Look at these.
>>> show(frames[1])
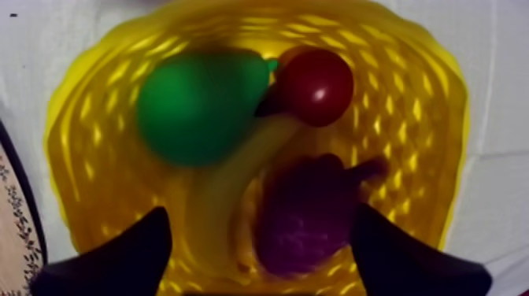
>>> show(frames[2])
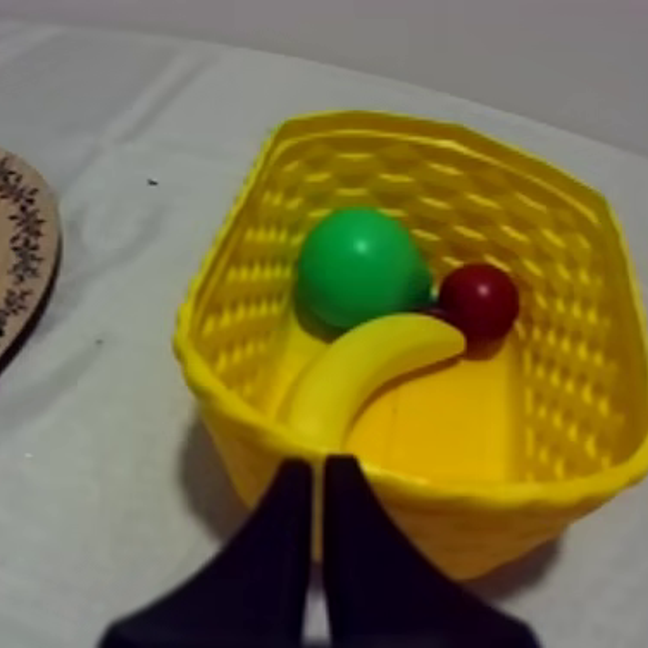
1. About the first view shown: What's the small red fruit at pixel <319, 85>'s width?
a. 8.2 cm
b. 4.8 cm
b. 4.8 cm
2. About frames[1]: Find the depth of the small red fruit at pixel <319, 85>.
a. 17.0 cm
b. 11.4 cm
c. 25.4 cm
a. 17.0 cm
